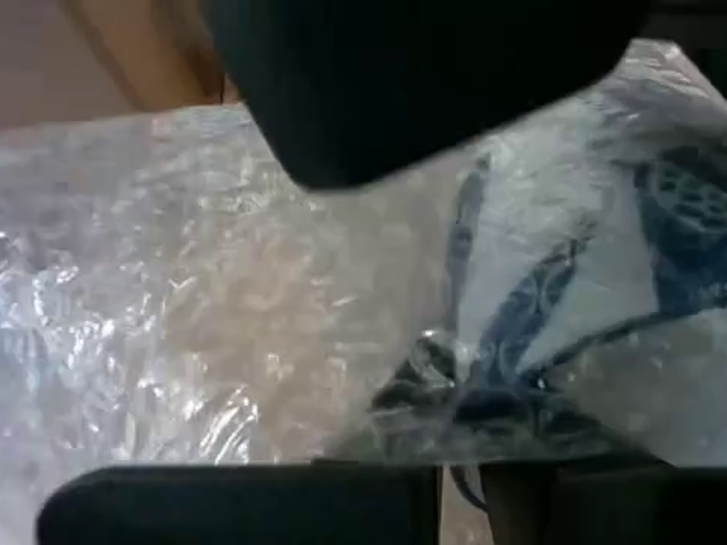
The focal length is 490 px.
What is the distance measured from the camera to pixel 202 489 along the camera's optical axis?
0.04 meters

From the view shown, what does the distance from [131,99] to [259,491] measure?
0.27 m

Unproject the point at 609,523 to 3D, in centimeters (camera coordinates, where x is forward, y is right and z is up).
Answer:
(4.1, 2.2, -2.2)

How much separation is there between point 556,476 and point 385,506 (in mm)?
28

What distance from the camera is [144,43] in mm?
259

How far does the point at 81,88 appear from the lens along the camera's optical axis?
0.817 feet

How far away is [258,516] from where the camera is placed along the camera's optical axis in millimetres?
36

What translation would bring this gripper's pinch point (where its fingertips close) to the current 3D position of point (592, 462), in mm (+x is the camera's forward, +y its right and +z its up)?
(-52, 6, -2)

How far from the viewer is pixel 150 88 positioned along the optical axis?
10.30 inches

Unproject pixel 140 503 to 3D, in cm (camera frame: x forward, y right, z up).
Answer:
(3.7, -1.6, -1.7)

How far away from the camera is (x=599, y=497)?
4.3cm

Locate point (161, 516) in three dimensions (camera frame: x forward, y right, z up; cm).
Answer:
(3.7, -1.5, -1.8)

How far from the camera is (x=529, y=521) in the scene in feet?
0.20

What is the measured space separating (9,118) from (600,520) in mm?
290

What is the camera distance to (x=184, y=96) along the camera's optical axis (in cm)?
28.8

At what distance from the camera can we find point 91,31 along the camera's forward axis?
23.4 cm

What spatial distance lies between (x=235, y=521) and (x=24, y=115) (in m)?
0.27
